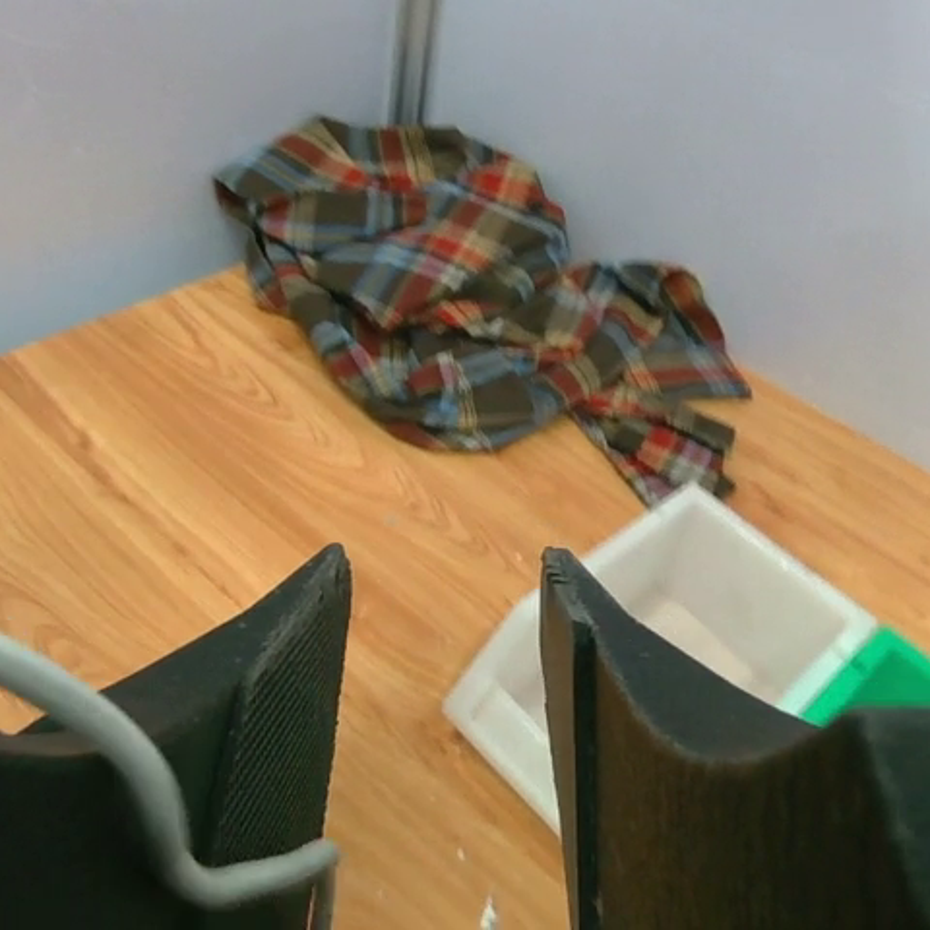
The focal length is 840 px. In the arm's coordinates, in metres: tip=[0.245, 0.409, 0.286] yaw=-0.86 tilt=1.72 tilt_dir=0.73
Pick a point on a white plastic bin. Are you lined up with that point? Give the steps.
White plastic bin: at (696, 572)
Going straight down, the gripper lands: below the image
Offset right in the image ≈ 0.165 m
Offset up in the image ≈ 0.219 m
Image right, in the arm's axes = (cos(yaw), sin(yaw)) = (cos(-0.86), sin(-0.86)) = (0.652, -0.758)
Image up, in the arm's axes = (-sin(yaw), cos(yaw)) = (0.758, 0.652)
Move = offset right × image right + offset up × image up = 0.165 × (0.652, -0.758) + 0.219 × (0.758, 0.652) = (0.274, 0.018) m
Target = tip + move = (0.245, 0.409) + (0.274, 0.018) = (0.519, 0.427) m
Distance to move = √(0.274² + 0.018²) = 0.275 m
Lined up (within 0.02 m)? 0.275 ≥ 0.02, so no
